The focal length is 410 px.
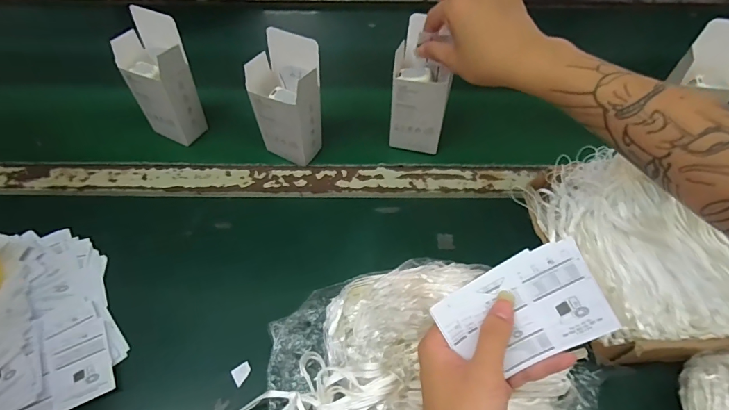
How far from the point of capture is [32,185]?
481 millimetres

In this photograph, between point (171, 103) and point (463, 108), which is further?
point (463, 108)

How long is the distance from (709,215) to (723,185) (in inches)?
1.10

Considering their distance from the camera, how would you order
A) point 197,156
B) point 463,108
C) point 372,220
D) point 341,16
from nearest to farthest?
point 372,220, point 463,108, point 197,156, point 341,16

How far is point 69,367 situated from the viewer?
363 mm

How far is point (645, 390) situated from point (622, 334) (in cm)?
6.0

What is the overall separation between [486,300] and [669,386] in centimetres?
19.6

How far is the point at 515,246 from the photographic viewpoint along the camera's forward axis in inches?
17.31

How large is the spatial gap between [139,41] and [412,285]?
16.20 inches

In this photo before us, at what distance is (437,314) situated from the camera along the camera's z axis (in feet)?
1.007

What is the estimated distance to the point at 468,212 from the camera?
1.559ft

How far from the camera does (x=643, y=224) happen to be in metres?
0.376

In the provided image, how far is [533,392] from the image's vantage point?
0.353m

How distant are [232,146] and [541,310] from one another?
517 millimetres

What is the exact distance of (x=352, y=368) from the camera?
1.065ft

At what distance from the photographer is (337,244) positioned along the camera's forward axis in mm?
464

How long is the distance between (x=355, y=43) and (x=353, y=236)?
424mm

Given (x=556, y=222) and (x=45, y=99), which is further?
(x=45, y=99)

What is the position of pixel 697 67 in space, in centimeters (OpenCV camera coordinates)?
(38.5, -15.9, 47.6)

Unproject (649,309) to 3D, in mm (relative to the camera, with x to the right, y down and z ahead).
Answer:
(247, 91, 357)

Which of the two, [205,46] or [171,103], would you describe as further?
[205,46]

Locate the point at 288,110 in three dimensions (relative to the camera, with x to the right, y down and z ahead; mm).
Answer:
(-83, -103, 448)

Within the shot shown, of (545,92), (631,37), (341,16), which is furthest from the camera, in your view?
(631,37)
